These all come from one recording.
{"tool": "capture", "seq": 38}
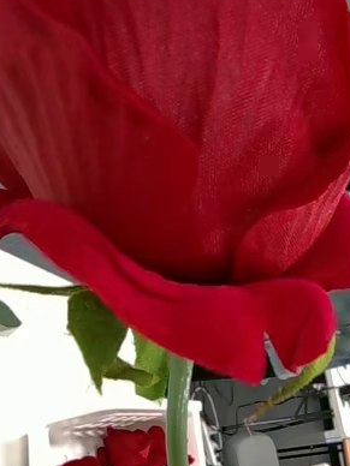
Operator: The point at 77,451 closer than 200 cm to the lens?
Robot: Yes
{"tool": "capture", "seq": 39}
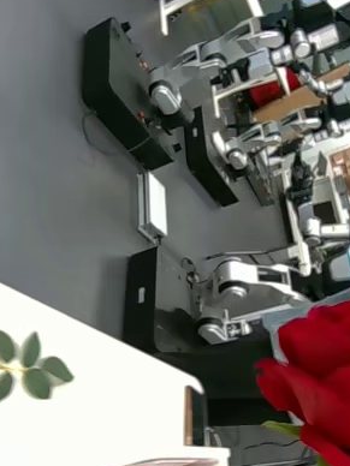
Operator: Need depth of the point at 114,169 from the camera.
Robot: 271.8 cm
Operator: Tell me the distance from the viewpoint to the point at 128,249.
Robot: 253.9 cm
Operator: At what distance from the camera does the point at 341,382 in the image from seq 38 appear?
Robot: 256.6 cm
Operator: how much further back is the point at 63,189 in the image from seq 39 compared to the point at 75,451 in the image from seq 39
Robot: 156.8 cm
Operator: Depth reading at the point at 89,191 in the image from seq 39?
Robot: 240.4 cm
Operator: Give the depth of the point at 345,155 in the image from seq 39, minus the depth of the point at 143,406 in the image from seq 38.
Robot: 574.1 cm
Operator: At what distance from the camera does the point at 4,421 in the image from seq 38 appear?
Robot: 54.3 cm
